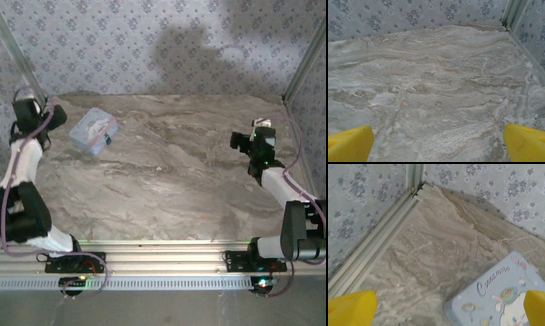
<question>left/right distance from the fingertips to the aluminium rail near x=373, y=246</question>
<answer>Roughly 163 mm left.</answer>
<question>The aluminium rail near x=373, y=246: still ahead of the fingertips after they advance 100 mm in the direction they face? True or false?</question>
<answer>true</answer>
